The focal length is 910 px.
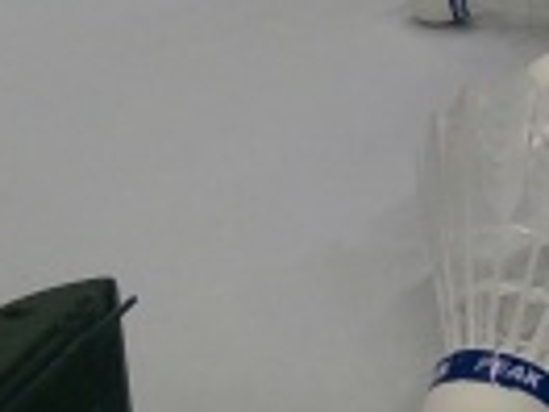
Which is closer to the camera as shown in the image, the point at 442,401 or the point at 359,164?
the point at 442,401

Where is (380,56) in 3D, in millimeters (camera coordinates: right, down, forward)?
(41, -56, 339)

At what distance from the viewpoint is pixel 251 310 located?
219mm

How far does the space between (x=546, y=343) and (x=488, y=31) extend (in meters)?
0.218

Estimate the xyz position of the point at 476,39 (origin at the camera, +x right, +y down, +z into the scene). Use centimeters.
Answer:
(7.9, -6.5, 34.9)

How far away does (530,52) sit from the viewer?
336 millimetres

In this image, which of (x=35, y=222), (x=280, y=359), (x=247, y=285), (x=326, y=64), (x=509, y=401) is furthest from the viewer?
(x=326, y=64)

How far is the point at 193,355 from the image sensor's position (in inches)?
8.19

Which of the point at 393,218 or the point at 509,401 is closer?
the point at 509,401

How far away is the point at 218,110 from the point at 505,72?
10.3 cm

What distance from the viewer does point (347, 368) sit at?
0.654 ft

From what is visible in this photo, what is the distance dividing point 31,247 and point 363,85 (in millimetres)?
128

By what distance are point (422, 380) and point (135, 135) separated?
0.469 feet

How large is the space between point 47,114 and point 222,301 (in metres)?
0.121

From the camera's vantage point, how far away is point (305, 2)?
1.283ft

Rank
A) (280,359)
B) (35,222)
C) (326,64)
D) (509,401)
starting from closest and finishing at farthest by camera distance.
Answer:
(509,401) < (280,359) < (35,222) < (326,64)

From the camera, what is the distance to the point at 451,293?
175 millimetres

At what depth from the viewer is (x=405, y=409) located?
0.187 metres

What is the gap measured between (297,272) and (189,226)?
0.038 m

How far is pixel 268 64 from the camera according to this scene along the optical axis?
1.112 feet

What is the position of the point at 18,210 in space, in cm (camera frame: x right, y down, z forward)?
(-6.9, 0.2, 26.6)

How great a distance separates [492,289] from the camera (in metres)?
0.168
